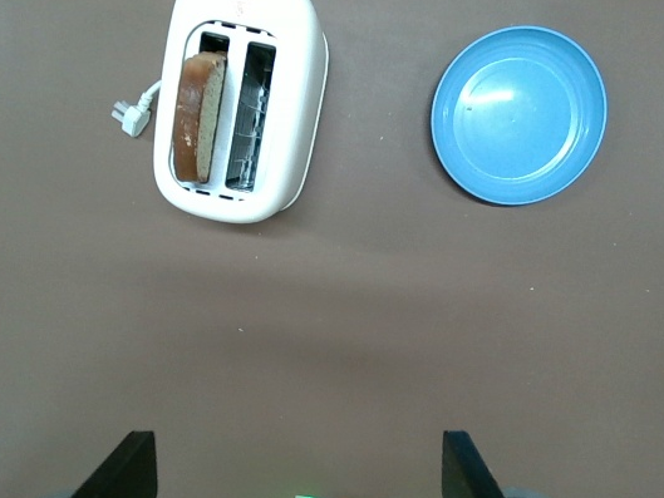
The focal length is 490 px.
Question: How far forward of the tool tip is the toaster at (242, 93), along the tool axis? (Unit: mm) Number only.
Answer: 286

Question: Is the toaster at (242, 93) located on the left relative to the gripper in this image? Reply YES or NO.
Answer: YES

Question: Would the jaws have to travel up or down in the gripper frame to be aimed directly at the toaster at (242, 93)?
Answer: up

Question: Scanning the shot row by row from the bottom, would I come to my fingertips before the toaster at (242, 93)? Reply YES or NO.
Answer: YES

